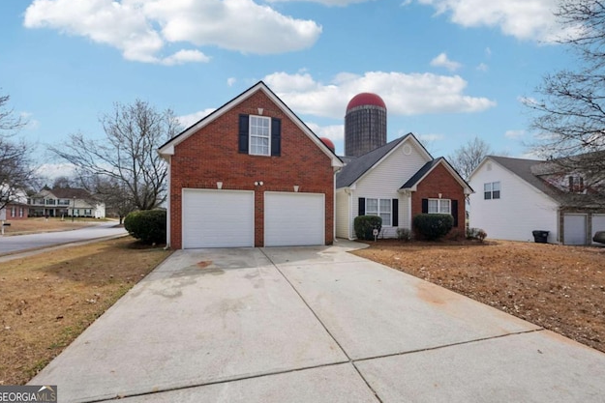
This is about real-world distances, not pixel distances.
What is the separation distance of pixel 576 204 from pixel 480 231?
4350 mm

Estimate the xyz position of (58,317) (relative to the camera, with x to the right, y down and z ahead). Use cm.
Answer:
(-362, 172, 440)

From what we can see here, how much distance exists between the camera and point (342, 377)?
2.92 meters

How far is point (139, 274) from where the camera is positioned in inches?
279

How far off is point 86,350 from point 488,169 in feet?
91.4

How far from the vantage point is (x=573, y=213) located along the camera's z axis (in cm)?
1941

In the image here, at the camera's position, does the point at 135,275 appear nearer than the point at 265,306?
No

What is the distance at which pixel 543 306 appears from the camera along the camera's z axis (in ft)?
16.5

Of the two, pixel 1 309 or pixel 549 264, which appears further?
pixel 549 264

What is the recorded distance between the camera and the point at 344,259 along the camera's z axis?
9.25m

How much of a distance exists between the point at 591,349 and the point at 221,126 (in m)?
11.7

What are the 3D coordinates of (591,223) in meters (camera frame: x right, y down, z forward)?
(19.78, 1.51, 19.90)

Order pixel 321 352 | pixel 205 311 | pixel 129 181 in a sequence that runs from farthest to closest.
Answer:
pixel 129 181 → pixel 205 311 → pixel 321 352

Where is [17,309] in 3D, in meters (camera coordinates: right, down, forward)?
(-4.52, 1.72, 4.72)

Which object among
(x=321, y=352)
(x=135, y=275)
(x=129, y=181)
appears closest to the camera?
(x=321, y=352)

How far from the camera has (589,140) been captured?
1201cm

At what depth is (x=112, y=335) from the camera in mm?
3821

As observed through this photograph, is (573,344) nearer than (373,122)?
Yes

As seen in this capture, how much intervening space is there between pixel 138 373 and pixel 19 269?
308 inches

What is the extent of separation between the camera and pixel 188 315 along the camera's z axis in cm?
452

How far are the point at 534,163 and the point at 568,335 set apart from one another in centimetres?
2594

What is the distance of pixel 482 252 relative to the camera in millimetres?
10847

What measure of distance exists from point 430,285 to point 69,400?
608 cm
